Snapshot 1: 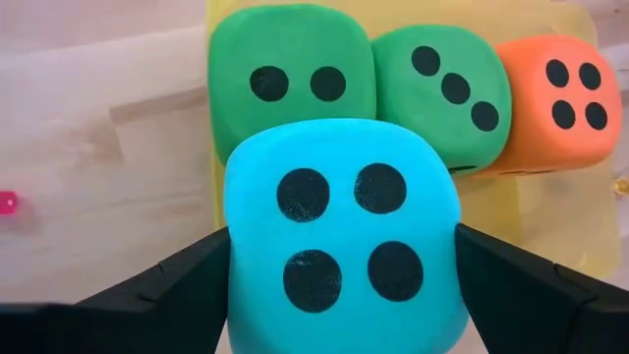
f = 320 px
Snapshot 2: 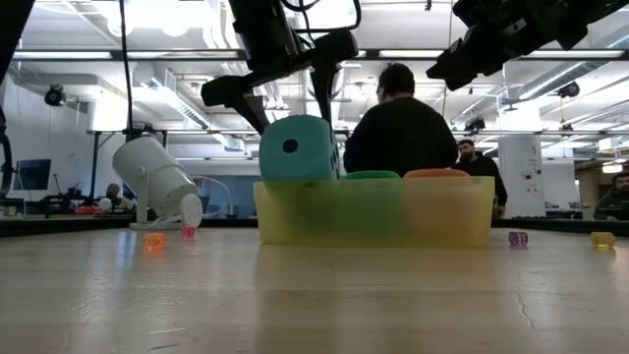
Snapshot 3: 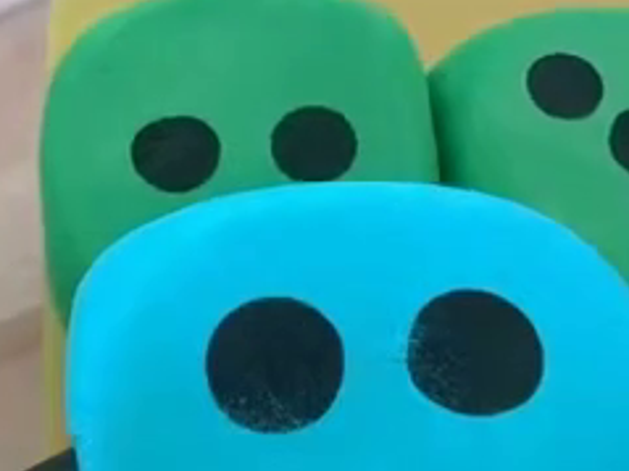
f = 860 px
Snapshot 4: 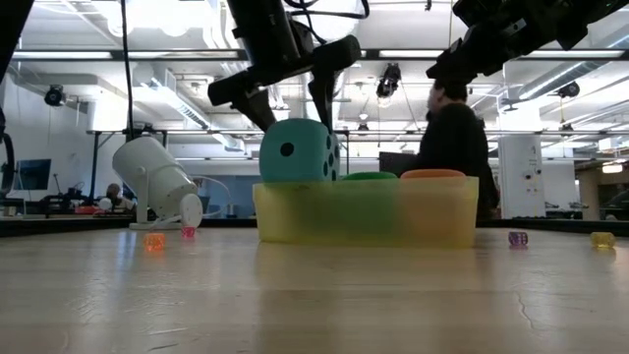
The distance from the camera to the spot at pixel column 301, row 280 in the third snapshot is 9.9 centimetres.
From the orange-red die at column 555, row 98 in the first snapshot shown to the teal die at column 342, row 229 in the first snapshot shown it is 15.9 centimetres.
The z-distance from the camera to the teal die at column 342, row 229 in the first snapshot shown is 9.3 centimetres.
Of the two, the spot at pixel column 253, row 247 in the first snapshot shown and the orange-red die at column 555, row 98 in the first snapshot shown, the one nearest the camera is the spot at pixel column 253, row 247 in the first snapshot shown.
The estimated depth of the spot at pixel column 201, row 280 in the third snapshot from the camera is 9.8 centimetres.
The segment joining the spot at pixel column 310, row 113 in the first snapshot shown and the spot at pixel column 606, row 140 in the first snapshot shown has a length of 16.7 centimetres.
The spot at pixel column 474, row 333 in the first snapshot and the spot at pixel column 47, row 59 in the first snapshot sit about 35.7 centimetres from each other.
